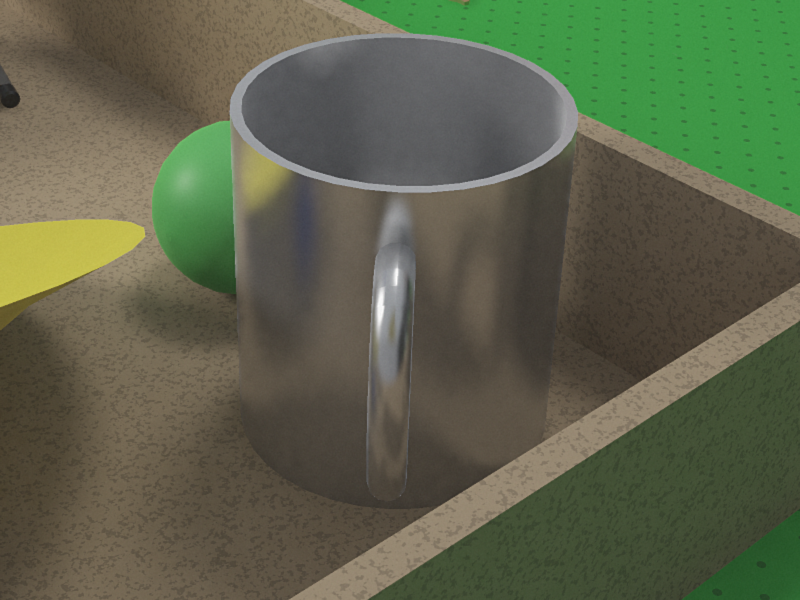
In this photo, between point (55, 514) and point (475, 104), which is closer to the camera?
point (55, 514)

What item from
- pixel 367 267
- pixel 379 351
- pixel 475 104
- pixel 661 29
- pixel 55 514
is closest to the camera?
pixel 379 351

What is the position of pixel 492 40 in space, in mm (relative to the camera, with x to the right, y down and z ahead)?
(42, -117, 680)

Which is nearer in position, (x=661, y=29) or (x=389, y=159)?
(x=389, y=159)

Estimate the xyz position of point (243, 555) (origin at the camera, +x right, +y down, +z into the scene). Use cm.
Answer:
(-4.1, 6.7, 39.8)

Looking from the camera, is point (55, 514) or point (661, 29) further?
point (661, 29)

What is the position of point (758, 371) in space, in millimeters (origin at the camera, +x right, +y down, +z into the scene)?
(87, 17, 365)

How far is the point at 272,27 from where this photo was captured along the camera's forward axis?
54.2cm

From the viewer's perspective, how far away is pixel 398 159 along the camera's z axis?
17.86 inches

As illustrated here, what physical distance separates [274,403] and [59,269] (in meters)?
0.071

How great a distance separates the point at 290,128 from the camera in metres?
0.432

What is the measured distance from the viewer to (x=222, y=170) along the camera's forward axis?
0.465 metres

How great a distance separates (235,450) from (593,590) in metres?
0.124

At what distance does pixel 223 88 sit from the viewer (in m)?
0.580

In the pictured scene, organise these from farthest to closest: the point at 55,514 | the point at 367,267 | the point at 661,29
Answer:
1. the point at 661,29
2. the point at 55,514
3. the point at 367,267

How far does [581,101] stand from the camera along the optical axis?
0.632 metres

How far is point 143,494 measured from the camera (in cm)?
41.7

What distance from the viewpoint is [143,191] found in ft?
1.816

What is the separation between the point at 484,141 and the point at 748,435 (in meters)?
0.120

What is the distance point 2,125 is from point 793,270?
32.7 cm

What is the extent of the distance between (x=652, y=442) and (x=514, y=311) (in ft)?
0.209

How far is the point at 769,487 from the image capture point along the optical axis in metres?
0.402

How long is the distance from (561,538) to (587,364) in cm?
14.7
